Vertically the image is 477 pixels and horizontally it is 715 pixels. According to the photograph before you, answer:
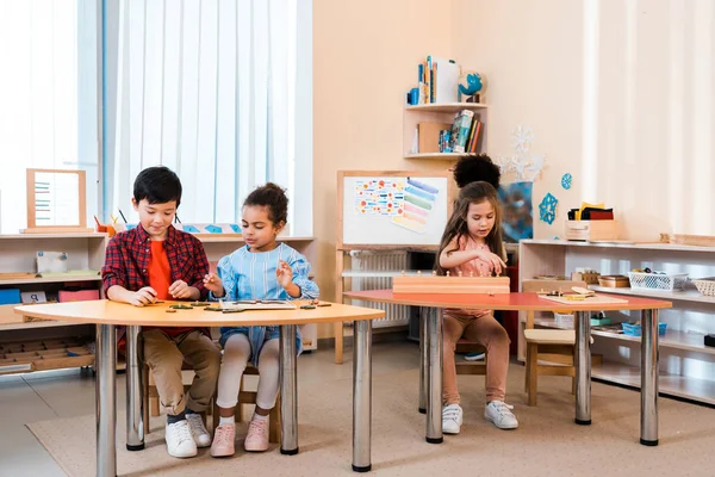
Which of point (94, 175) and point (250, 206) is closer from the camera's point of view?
point (250, 206)

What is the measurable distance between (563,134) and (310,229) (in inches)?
71.8

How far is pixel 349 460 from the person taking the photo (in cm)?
265

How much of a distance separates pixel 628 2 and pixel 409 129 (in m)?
1.80

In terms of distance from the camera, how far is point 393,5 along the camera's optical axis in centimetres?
550

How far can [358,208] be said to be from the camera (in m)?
4.82

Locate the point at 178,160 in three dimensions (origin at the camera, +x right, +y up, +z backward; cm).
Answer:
(-117, 51, -477)

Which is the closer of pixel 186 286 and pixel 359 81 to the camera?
pixel 186 286

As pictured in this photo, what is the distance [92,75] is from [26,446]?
2.44 metres

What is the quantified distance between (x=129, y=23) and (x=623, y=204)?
3.24m

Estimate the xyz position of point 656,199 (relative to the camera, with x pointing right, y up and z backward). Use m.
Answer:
(1.70, 0.22, -4.16)

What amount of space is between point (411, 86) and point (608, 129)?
165cm

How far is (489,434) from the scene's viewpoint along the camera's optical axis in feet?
9.88

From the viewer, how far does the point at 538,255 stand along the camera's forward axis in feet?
15.1

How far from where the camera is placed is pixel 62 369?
4234 millimetres

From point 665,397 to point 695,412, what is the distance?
30 centimetres

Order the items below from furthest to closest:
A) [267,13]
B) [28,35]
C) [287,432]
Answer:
[267,13] > [28,35] > [287,432]

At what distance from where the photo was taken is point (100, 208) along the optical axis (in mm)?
4547

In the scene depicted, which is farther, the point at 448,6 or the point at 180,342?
the point at 448,6

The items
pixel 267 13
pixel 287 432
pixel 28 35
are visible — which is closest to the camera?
pixel 287 432

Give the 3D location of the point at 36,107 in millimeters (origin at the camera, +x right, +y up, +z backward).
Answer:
(-1879, 764, -4277)

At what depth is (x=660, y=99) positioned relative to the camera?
4137 mm

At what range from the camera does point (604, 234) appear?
13.8ft
